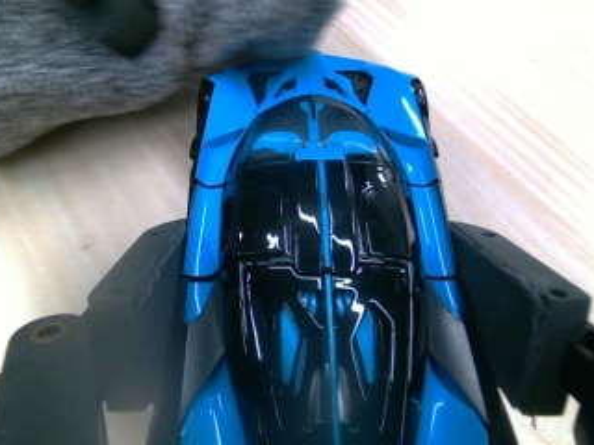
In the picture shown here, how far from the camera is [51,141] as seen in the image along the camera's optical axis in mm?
160

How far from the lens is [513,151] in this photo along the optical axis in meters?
0.160

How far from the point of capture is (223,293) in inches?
2.88

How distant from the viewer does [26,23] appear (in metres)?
0.114

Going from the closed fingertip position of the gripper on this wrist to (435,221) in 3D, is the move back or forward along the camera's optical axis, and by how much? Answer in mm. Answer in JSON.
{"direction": "back", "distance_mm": 28}

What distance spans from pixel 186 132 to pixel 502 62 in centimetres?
14.0

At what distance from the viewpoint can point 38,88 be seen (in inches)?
4.81

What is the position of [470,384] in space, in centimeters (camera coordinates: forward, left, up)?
(6.7, -2.8, -2.7)

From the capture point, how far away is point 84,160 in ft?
0.512

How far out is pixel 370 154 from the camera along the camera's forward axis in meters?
0.085

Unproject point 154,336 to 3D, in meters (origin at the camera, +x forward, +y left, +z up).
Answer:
(0.065, 0.023, -0.019)

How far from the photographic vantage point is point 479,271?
75mm

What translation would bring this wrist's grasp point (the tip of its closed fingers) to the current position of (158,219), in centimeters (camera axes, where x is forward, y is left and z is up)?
(3.3, 5.5, 0.7)

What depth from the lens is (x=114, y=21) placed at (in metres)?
0.111

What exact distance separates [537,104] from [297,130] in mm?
131

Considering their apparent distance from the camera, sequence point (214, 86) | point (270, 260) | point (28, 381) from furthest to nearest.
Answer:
1. point (214, 86)
2. point (270, 260)
3. point (28, 381)

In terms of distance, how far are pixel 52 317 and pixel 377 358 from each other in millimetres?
51

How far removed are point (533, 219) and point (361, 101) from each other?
89 millimetres

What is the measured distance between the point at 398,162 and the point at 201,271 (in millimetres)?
48

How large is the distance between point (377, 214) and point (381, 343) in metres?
0.024

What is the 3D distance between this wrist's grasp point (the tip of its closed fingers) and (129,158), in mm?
89

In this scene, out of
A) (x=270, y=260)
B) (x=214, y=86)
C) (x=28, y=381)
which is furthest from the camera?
(x=214, y=86)

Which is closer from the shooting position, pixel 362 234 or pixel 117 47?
pixel 362 234

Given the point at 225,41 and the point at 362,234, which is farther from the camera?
the point at 225,41

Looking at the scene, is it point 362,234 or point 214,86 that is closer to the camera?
point 362,234

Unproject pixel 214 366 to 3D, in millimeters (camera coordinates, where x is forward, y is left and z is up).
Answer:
(66, 14, -24)

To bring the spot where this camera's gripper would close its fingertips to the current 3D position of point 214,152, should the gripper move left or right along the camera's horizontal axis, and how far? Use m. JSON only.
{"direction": "left", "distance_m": 0.023}
